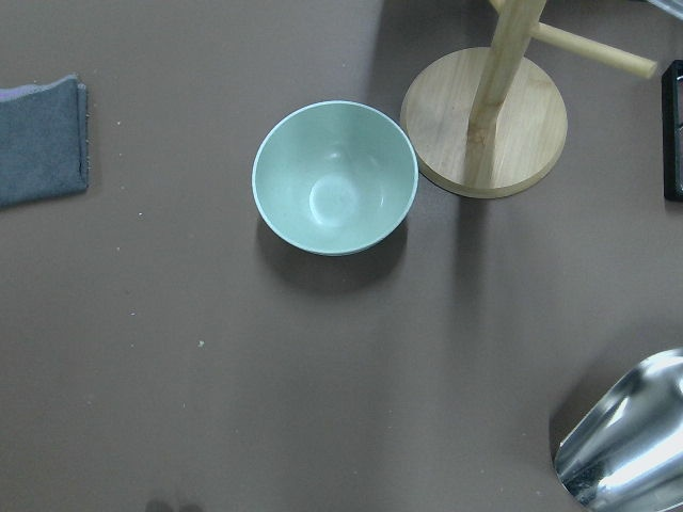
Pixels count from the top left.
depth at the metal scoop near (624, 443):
36.2 cm
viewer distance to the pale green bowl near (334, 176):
44.2 cm
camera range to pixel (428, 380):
40.2 cm
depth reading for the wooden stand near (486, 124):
43.5 cm
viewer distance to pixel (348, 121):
42.0 cm
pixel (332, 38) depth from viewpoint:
49.5 cm
